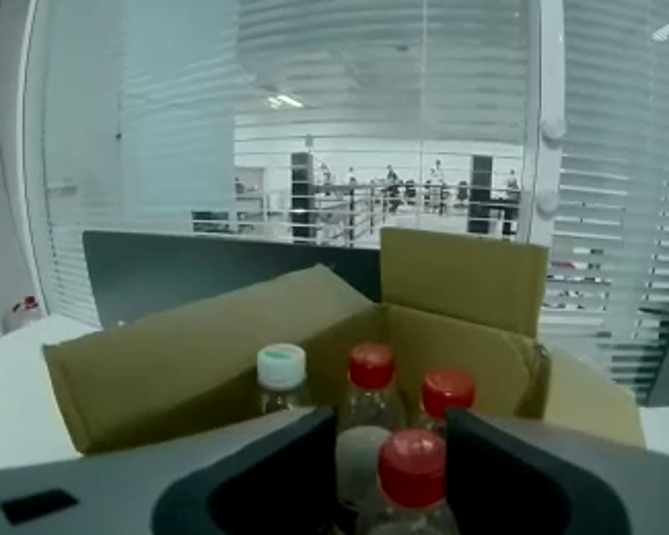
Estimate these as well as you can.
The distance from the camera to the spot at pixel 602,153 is 306 millimetres.
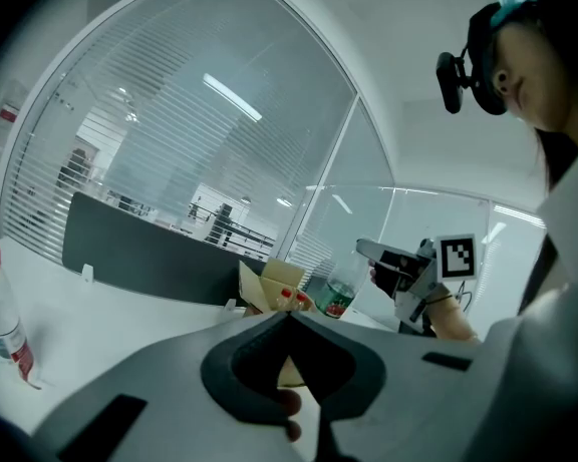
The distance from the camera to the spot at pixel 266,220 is 697 millimetres.
